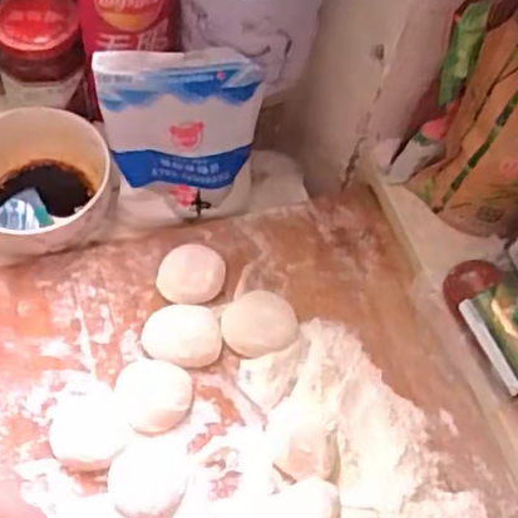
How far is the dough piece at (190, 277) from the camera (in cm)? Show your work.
Opposite edges: (156, 273), (226, 273)
True size ≈ 4.9 cm
Size in pixels = 226 - 156 = 70 px
Focal length ≈ 740 px
Distance from the camera = focal length * true size / size in pixels = 740 * 4.9 / 70 = 51.8 cm
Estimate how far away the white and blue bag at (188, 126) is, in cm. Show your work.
Opposite edges: (176, 52), (176, 223)
True size ≈ 11.8 cm
Size in pixels = 223 - 52 = 171 px
Distance from the camera = focal length * true size / size in pixels = 740 * 11.8 / 171 = 51.1 cm
